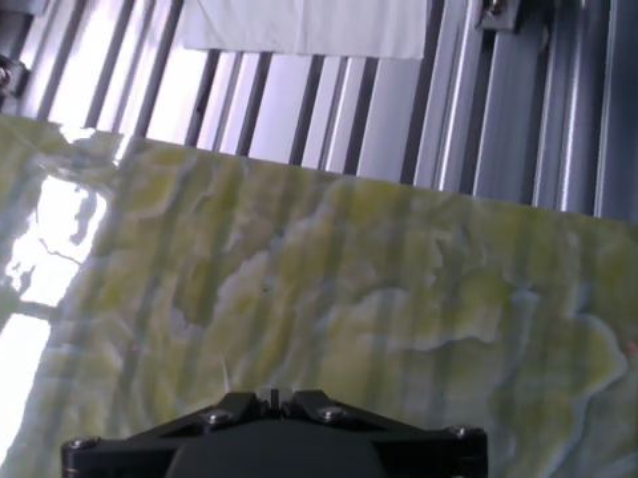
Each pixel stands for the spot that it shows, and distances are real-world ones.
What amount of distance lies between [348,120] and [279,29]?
92 millimetres

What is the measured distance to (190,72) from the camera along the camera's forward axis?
1.492 feet

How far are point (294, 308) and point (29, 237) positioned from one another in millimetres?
199

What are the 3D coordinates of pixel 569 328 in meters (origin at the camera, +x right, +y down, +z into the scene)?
(0.156, 0.056, 0.387)

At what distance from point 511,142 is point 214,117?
213mm

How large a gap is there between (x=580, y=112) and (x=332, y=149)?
0.568 ft

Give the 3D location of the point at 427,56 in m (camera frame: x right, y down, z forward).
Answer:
(0.080, -0.135, 0.448)

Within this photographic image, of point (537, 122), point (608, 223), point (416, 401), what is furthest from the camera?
point (537, 122)

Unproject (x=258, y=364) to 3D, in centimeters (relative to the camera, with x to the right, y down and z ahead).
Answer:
(-4.0, 8.2, 39.2)

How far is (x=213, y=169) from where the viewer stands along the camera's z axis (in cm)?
43.1

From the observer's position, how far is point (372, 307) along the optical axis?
1.304 feet

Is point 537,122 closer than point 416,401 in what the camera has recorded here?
No

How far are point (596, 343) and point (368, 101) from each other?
0.220 m

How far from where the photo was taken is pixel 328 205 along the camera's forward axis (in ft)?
1.373

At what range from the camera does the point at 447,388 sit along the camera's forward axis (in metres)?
0.381

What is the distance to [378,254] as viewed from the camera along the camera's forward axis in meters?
0.407

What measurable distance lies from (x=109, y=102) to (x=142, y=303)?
0.526ft

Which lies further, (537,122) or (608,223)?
(537,122)

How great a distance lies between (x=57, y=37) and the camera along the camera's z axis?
470 millimetres

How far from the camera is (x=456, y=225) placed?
410 millimetres

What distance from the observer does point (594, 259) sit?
15.67 inches

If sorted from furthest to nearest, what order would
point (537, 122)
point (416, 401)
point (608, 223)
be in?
1. point (537, 122)
2. point (608, 223)
3. point (416, 401)
